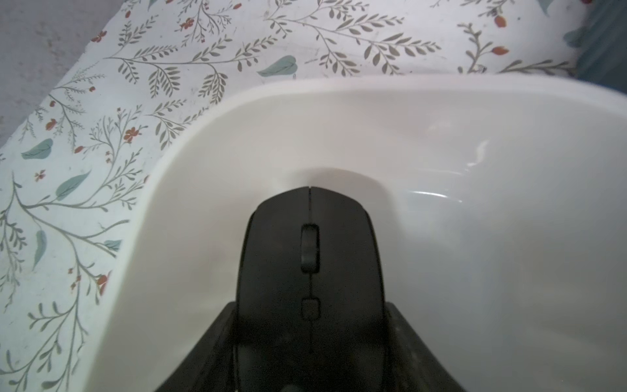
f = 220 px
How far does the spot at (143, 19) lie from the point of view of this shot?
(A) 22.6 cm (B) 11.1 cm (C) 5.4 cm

A

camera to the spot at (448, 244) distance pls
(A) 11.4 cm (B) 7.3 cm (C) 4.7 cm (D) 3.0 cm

A

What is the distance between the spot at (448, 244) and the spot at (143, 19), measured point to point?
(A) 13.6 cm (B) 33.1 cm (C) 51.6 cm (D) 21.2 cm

B

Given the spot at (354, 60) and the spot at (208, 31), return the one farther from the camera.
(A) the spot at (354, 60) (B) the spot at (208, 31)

B

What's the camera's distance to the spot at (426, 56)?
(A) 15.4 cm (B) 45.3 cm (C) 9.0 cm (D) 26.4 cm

A

